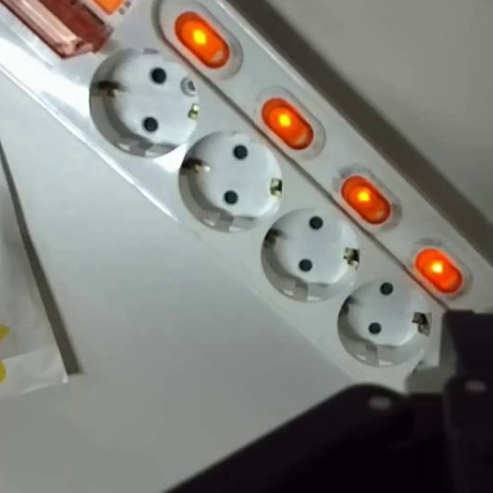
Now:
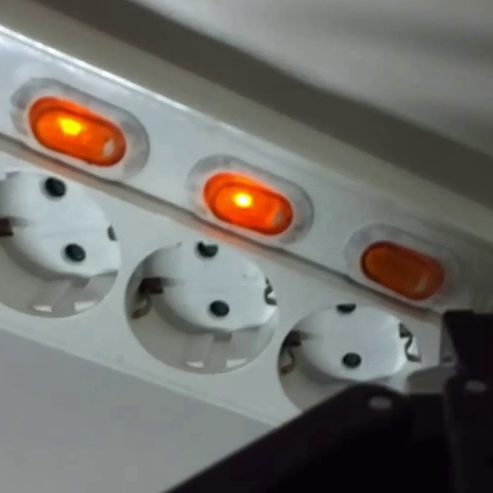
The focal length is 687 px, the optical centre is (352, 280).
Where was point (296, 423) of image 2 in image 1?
on the gripper
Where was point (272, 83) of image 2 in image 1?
[464, 215]
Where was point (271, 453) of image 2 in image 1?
on the gripper
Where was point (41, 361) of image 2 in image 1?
[229, 339]
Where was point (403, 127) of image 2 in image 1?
out of view
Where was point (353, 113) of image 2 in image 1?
out of view
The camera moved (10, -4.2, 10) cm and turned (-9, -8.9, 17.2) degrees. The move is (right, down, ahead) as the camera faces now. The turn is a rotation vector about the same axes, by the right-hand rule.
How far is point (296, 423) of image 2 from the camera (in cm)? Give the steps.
Same point in image 1: it moves with the camera, so can't triangulate
Depth ≈ 11.5 cm
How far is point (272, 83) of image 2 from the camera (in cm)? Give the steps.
Same point in image 1: (464, 215)
Lens distortion: small
With the camera's turn undone = (464, 215) rotated by (9, 8.9, -17.2) degrees = (538, 51)
Parallax in x = 538 - 272 = 266 px
Pixels from centre = 538 - 352 = 186 px
Depth = (focal length · move right - pixels from centre · move ahead) / parallax = (687 · 10 - 186 · 10) / 266 = (6870 - 1860) / 266 = 5010 / 266 = 18.8 cm
